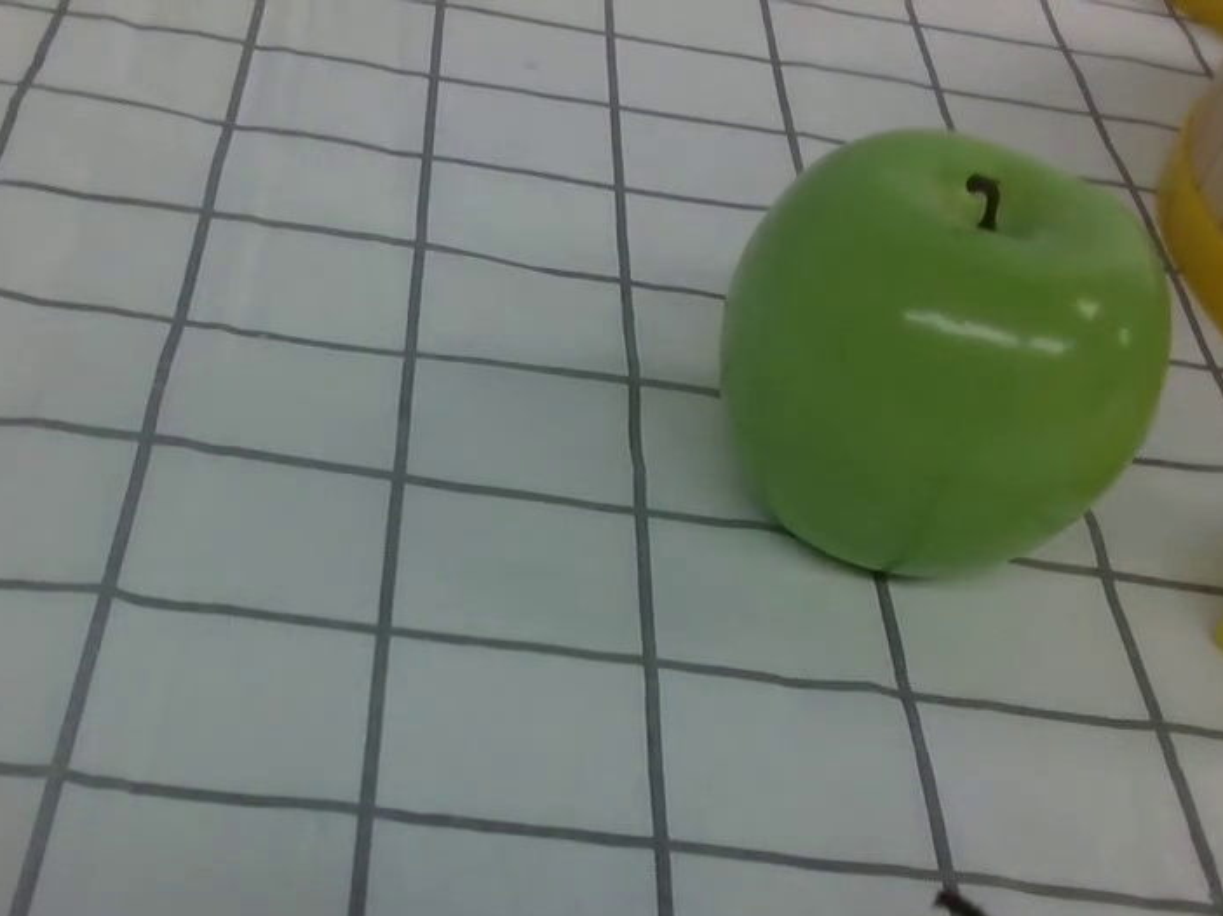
In an upside-down mirrored copy of this picture, flipped only top to bottom, which half holds the green apple: right or left? Answer in JSON.

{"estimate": "right"}

If you covered the left half of this photo with your hand, would most of the green apple still be visible? Answer in JSON.

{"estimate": "yes"}

